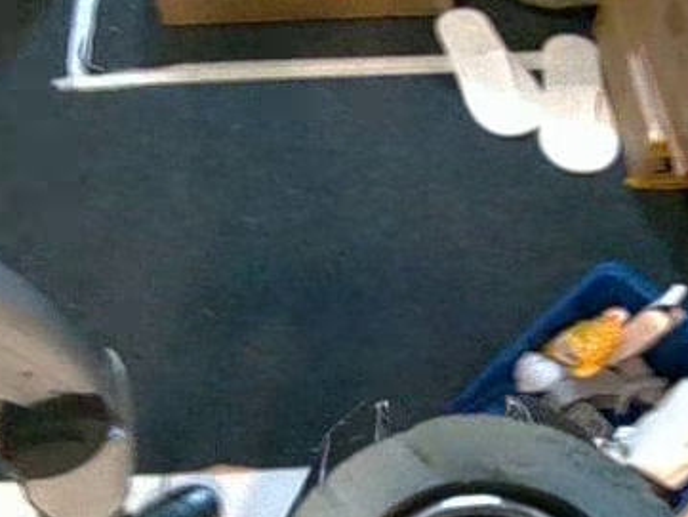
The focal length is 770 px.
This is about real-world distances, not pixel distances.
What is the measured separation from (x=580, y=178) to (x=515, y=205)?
0.10 metres

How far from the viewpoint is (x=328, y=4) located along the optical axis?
124.9cm

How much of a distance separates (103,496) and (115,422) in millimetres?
108

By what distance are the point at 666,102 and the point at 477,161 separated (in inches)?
10.45

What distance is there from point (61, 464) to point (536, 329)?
52.8cm

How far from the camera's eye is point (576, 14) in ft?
4.06

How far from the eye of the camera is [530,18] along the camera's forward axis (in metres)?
1.25

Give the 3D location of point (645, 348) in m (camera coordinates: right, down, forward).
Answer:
(0.345, 0.102, 0.849)

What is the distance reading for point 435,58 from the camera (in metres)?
1.22

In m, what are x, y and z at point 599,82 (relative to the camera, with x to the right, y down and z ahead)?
(0.388, -0.264, 1.160)

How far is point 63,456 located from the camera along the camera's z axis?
56.0cm

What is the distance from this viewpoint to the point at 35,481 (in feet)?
1.85

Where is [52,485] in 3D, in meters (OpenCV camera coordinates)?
(-0.221, 0.172, 0.578)

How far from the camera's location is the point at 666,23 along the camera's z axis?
96.0cm

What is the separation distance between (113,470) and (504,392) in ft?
1.55

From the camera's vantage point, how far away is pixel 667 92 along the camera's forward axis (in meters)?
0.97

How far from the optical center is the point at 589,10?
1239 mm

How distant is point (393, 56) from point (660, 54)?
414mm
